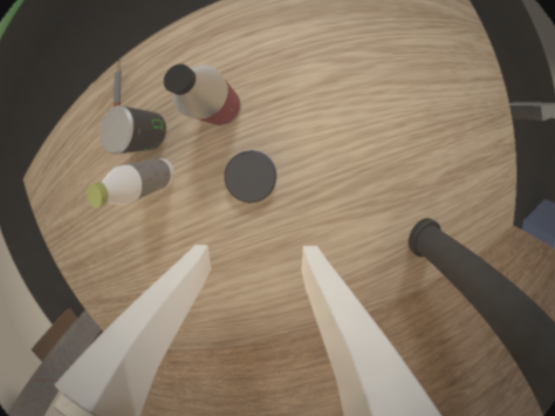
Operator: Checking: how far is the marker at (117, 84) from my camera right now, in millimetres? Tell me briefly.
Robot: The marker at (117, 84) sits about 283 millimetres away.
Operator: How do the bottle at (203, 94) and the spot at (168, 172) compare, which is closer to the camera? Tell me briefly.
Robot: It's the bottle at (203, 94).
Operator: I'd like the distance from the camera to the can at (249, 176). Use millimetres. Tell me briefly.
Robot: Approximately 322 millimetres.
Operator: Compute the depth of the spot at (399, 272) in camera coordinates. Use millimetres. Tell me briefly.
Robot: I'd say 420 millimetres.
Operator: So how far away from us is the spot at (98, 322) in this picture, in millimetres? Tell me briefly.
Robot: That's 506 millimetres.
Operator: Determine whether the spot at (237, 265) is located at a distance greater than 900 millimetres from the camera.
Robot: No
